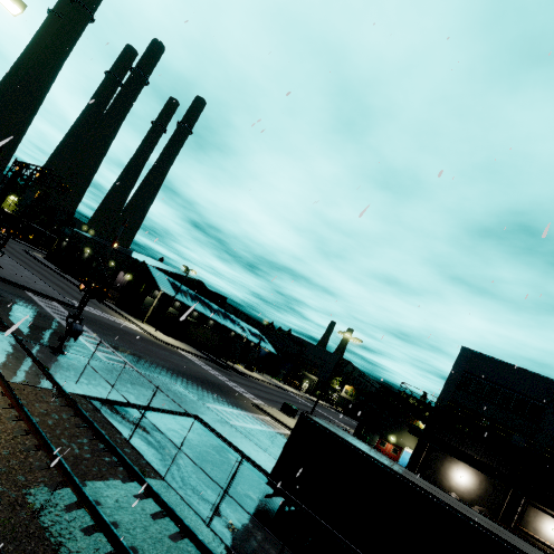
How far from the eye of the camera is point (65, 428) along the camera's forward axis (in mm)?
9962

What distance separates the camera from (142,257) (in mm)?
64307

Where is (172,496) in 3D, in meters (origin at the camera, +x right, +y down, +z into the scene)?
(-3.03, 6.34, 9.60)

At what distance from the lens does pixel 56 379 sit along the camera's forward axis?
13202 millimetres

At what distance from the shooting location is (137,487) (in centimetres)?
899

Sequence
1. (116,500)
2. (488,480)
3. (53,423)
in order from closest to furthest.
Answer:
(116,500), (53,423), (488,480)

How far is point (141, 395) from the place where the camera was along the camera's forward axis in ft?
55.4

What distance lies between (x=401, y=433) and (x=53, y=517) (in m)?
44.9

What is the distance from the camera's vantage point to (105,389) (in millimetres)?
15077

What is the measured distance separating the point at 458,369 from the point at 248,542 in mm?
33318

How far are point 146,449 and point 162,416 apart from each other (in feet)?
18.1

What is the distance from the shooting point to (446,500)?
10384mm

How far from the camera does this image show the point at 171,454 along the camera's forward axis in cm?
1307

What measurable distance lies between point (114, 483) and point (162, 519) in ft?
5.21

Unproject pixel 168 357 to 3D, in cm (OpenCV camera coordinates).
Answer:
(-1083, 809, 3386)

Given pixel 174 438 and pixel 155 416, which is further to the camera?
pixel 155 416

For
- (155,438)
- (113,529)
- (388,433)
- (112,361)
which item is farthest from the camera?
(388,433)

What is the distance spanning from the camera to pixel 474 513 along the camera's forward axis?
36.0 ft

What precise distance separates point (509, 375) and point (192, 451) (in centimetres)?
3315

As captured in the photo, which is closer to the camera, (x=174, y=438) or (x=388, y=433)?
(x=174, y=438)

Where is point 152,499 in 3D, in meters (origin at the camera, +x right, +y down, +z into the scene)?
(-3.32, 5.93, 8.80)

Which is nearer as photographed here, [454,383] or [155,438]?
[155,438]

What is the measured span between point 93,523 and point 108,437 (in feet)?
14.3
